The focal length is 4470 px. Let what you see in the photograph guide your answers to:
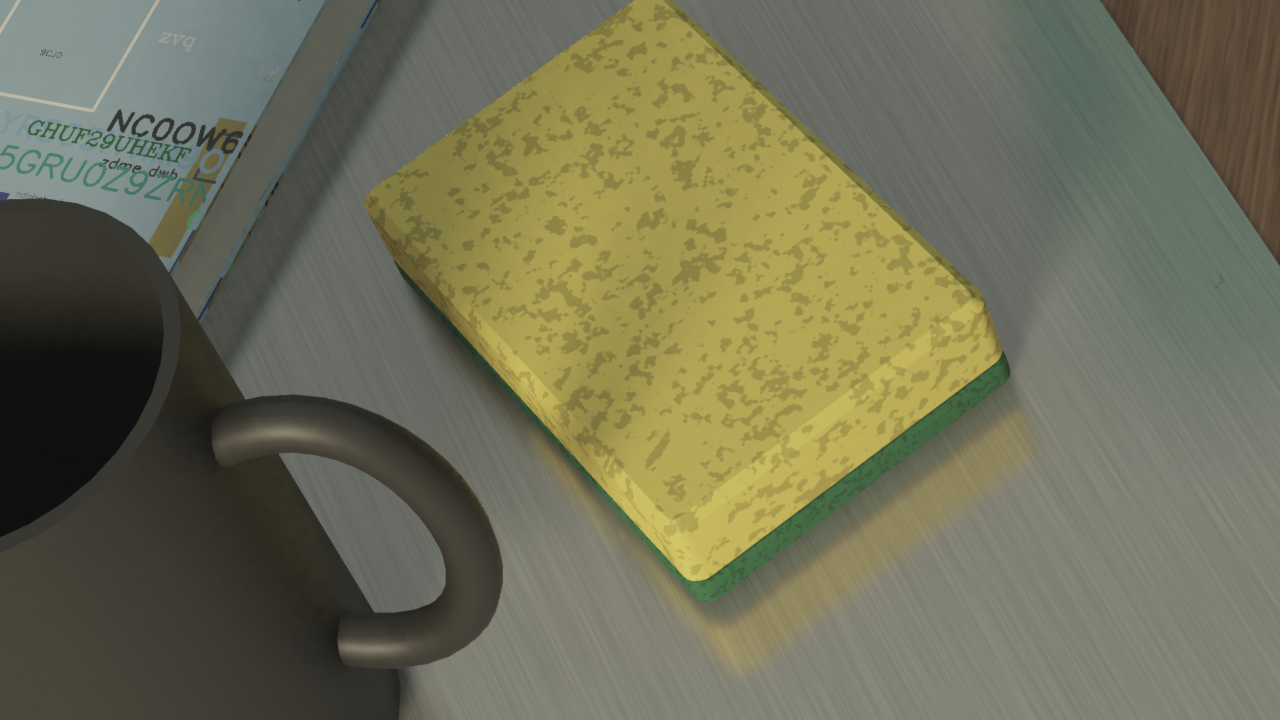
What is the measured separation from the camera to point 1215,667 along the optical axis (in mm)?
776

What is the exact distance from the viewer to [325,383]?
2.858 feet

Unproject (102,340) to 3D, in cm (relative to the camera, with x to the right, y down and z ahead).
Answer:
(-9.5, -0.3, 79.0)

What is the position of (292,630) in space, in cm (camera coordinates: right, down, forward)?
(-6.0, 4.7, 77.6)

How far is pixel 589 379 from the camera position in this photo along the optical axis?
82.0cm

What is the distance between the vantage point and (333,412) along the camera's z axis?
739 millimetres

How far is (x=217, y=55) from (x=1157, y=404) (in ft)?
0.707

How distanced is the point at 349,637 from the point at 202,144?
0.467ft

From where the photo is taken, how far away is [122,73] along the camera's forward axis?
91.3cm

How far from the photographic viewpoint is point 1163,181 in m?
0.842

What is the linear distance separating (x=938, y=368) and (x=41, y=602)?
0.175 meters

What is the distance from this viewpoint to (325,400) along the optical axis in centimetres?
74.1

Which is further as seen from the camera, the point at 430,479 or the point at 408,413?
the point at 408,413

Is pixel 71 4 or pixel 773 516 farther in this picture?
pixel 71 4

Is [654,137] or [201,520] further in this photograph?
[654,137]

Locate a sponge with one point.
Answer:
[688, 293]

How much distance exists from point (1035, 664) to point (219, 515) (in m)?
0.148

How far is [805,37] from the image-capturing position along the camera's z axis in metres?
0.889
